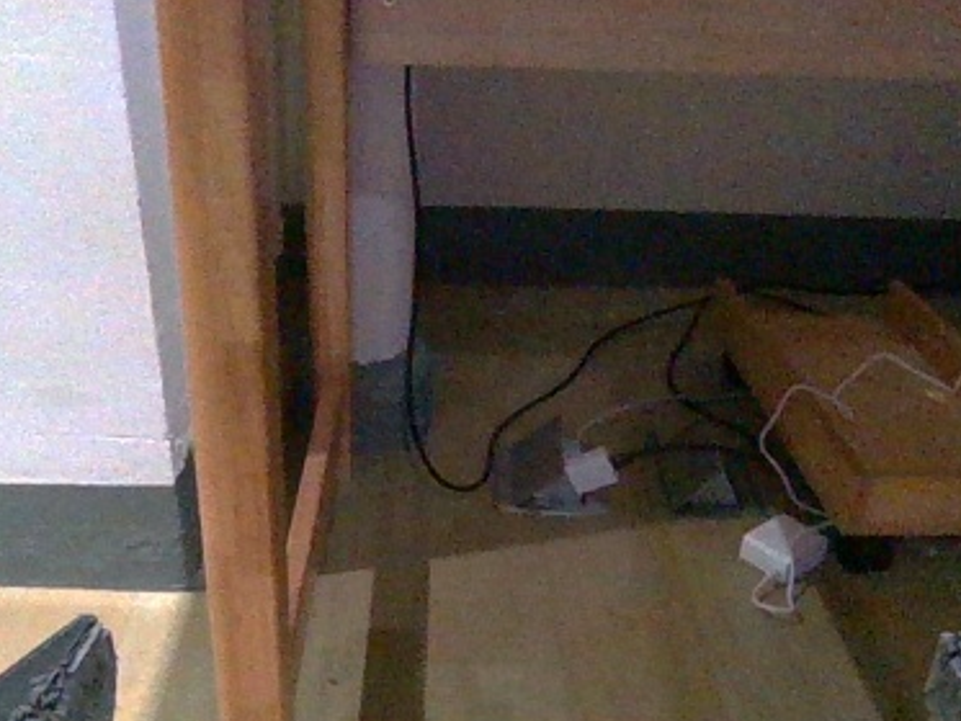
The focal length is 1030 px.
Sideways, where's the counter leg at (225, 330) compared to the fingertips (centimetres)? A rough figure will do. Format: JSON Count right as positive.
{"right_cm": -10}
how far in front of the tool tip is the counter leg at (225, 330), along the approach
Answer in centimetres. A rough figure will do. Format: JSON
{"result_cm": 35}
